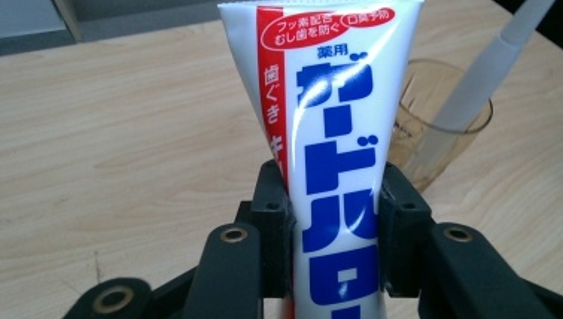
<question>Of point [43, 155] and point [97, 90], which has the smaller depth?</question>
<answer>point [43, 155]</answer>
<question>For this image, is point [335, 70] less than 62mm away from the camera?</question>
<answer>no</answer>
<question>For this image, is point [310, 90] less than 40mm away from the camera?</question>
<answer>no</answer>
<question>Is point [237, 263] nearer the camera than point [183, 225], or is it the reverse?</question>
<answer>point [237, 263]</answer>
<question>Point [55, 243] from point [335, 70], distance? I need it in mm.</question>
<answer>267</answer>
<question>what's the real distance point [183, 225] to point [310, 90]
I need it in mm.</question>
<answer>218</answer>
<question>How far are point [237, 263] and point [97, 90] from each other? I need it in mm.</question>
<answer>350</answer>
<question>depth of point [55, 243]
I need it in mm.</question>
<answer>250</answer>
